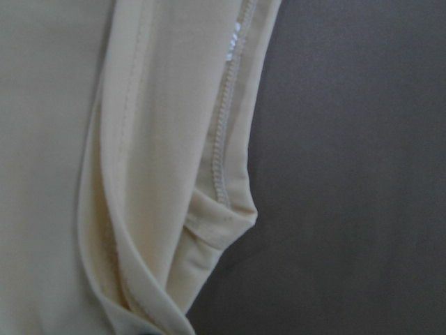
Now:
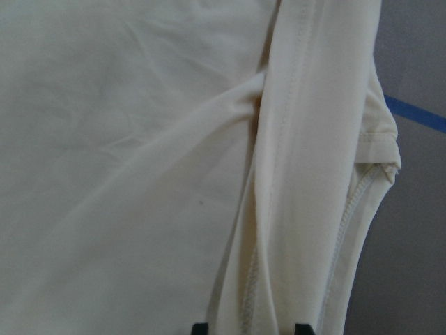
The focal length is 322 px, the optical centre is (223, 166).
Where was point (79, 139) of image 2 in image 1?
out of view
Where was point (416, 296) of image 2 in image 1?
[338, 50]
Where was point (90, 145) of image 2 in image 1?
out of view
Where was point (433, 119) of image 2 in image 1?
out of view
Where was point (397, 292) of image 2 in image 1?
[318, 46]
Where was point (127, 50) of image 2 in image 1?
out of view
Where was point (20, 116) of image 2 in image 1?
out of view
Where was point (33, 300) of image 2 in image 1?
out of view
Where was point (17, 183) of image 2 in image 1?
out of view
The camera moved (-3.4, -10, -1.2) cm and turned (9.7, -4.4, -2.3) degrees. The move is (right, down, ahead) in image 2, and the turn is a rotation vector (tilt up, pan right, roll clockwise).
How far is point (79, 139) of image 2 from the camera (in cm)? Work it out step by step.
Match in image 1: out of view, so can't triangulate
Depth by eye ≈ 17.7 cm
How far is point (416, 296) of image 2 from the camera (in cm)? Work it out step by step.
Match in image 1: (338, 50)
Lens distortion: small
With the camera's turn undone = (338, 50) rotated by (-9.7, 4.4, 2.3) degrees = (364, 111)
Disparity in y = 111 - 296 = -185 px
Pixels from centre = 111 - 166 = -55 px
Depth = (focal length · move down - pixels from centre · move ahead) / disparity = (322 · (-10) - (-55) · (-1.2)) / (-185) = (-3220 - 66) / (-185) = -3286 / (-185) = 17.8 cm
